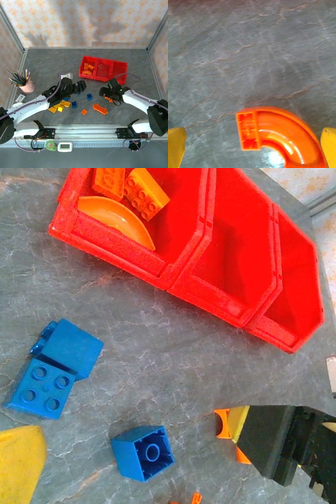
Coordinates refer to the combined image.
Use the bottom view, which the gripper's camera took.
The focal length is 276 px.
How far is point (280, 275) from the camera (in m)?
0.335
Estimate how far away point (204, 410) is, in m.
0.315
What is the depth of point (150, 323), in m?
0.296
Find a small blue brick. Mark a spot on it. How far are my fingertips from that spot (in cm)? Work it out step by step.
Where the fingertips would meet: at (178, 438), depth ≈ 9.4 cm
Small blue brick: at (143, 451), depth ≈ 21.5 cm
Forward = object depth - fingertip depth = 21.5 - 9.4 = 12.1 cm
Right of the fingertips ≈ -2.6 cm
Down from the fingertips ≈ 5.6 cm
Total distance = √(forward² + right² + down²) = √(12.1² + (-2.6)² + 5.6²) = 13.6 cm
